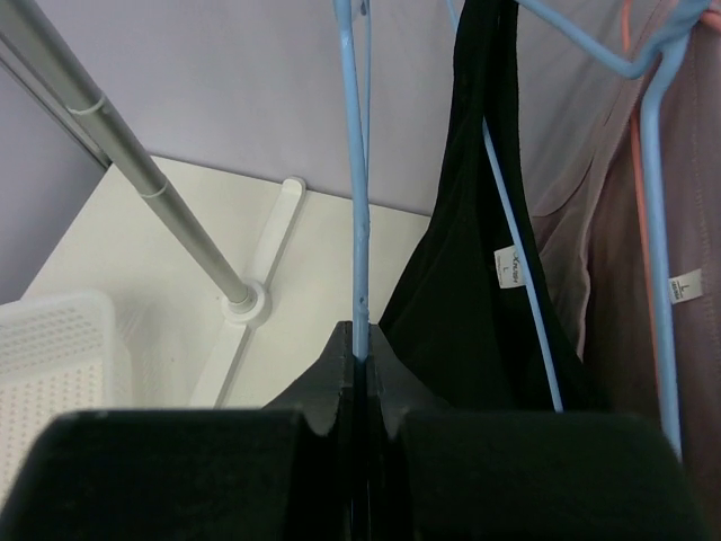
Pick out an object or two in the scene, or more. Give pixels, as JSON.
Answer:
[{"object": "thin blue hanger", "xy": [358, 225]}]

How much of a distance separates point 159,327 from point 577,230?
489 mm

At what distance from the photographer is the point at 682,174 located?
190 millimetres

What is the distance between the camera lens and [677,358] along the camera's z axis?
179mm

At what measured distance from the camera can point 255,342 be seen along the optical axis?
53.3cm

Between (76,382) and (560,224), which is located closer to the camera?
(560,224)

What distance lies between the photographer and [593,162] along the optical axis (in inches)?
10.73

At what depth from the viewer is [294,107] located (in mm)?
482

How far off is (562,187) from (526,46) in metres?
0.11

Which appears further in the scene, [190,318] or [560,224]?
[190,318]

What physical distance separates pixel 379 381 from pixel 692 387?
0.15 metres

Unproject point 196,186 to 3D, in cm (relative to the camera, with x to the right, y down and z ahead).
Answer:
(-24.6, -13.0, 64.3)

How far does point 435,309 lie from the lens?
0.32 meters

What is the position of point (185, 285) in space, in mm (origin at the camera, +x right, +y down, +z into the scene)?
(-235, 14, 575)

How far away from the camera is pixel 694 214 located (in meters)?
0.18

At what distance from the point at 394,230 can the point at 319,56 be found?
24.2 centimetres

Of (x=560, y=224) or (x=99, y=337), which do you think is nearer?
(x=560, y=224)

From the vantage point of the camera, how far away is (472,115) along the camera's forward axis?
0.24 metres
